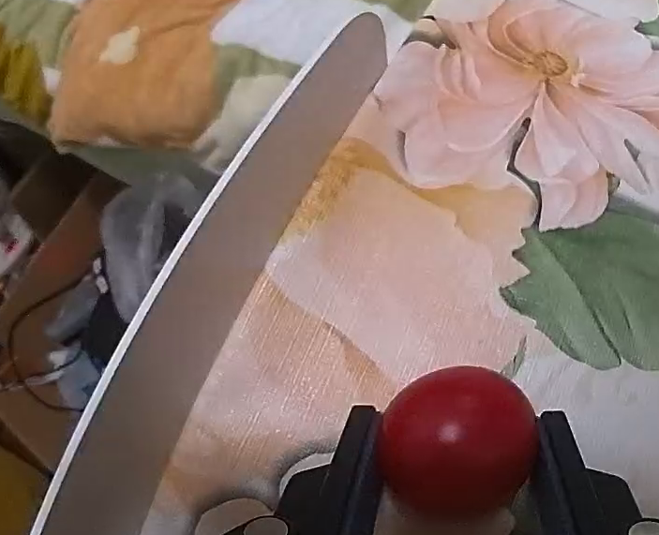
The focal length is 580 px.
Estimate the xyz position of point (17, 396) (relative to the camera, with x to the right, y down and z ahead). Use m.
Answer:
(-0.458, 0.176, 0.728)

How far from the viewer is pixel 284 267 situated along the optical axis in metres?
0.144

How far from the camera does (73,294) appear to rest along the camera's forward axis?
729mm

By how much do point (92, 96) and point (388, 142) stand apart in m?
0.447

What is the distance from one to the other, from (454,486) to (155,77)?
47.7cm

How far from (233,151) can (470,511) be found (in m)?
0.421

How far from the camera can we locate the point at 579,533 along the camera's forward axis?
72 millimetres

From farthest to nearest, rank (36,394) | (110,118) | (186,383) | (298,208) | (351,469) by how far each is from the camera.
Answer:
1. (36,394)
2. (110,118)
3. (298,208)
4. (186,383)
5. (351,469)

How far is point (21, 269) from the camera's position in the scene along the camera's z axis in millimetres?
919

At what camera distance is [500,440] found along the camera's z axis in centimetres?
10.0

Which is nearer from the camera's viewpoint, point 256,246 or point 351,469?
point 351,469

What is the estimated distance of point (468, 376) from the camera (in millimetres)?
108

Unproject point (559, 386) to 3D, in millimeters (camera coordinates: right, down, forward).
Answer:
(53, 28, 124)

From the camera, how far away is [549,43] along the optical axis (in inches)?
6.64

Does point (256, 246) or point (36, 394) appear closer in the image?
point (256, 246)

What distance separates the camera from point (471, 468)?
0.322ft

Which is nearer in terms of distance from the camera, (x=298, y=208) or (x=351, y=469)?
(x=351, y=469)

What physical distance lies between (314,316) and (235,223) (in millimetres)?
31

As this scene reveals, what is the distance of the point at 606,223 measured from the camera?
139 mm

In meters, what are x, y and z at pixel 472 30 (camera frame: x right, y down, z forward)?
(0.044, -0.078, 0.174)

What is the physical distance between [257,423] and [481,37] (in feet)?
0.444

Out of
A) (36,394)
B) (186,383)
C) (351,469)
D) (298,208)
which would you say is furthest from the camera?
(36,394)

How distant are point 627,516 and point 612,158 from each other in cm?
10.8
